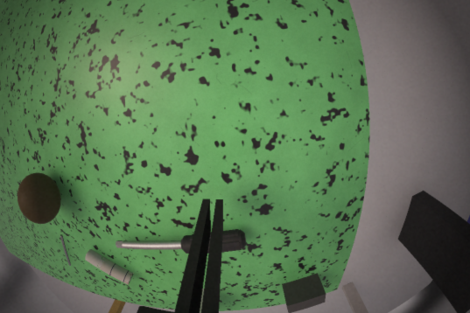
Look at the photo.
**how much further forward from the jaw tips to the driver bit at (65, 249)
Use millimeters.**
Something like 31mm.

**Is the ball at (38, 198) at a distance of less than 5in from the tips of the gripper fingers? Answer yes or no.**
No.

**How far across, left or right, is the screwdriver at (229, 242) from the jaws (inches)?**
Roughly 0.4in to the right for the screwdriver at (229, 242).

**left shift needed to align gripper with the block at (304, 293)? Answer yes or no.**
No.

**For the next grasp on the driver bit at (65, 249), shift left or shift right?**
Left!

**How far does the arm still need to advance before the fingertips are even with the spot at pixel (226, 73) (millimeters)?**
25mm in the pointing direction.

